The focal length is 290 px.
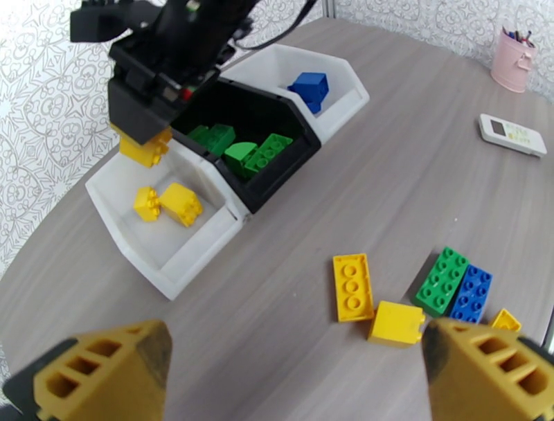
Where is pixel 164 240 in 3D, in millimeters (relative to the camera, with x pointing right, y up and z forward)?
(-149, -47, 322)

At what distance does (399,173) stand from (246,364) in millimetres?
272

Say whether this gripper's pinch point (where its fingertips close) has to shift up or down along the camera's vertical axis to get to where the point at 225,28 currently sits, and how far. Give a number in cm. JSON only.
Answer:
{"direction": "up", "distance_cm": 15.4}

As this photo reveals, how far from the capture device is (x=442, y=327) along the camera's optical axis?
0.080 meters

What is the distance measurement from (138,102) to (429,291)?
27.9cm

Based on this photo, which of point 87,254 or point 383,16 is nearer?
point 87,254

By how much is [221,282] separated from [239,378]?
0.334ft

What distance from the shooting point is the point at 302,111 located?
12.92 inches

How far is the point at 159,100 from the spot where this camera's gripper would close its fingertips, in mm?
169

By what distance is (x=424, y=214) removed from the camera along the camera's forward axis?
11.73 inches

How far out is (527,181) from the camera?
298 mm

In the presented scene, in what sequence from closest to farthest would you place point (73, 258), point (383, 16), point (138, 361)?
point (138, 361) → point (73, 258) → point (383, 16)

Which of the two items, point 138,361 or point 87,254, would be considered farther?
point 87,254

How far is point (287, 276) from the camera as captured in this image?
0.921 feet

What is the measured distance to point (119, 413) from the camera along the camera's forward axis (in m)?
0.052

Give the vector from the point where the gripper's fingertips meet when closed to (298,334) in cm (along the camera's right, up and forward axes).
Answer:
(0.6, -7.3, 15.4)

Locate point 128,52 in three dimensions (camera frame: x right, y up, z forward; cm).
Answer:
(-10.2, 9.4, 14.3)

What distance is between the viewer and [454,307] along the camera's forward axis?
0.705 feet

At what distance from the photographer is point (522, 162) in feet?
1.047

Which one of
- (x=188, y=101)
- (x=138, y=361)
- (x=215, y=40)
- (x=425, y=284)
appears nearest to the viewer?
(x=138, y=361)

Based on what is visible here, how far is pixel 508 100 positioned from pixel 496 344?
55.5cm

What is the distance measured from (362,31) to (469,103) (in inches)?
14.05

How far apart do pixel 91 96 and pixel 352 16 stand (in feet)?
2.380

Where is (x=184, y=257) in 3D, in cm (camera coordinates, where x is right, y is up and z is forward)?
(-10.0, -5.3, 26.1)

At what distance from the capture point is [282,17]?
0.650 meters

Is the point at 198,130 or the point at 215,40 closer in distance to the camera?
the point at 215,40

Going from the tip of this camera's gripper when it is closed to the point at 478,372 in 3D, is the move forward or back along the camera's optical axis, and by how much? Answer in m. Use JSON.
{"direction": "back", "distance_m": 0.036}
